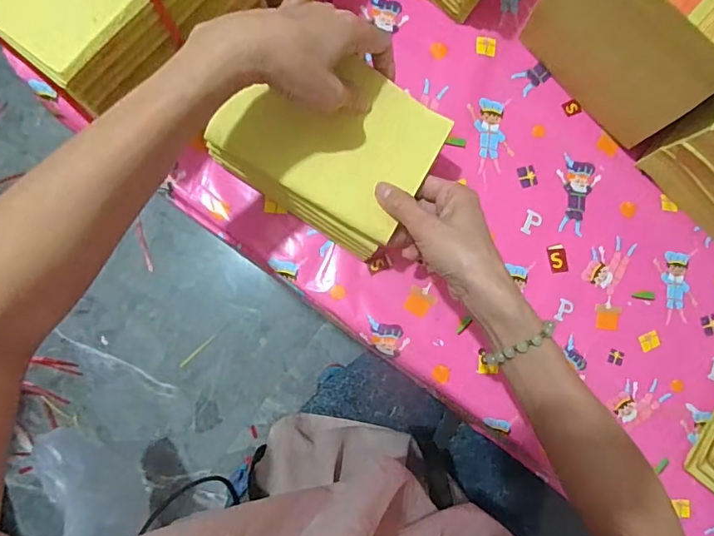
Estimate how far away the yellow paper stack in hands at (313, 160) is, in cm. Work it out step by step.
Edge pixels: (219, 108), (397, 229)
Actual span ≈ 17.5 cm
Span in the image = √((397 − 219)² + (229 − 108)²) = 215 px
Focal length ≈ 480 px
Distance = focal length × actual span / span in the image = 480 × 17.5 / 215 = 39.1 cm
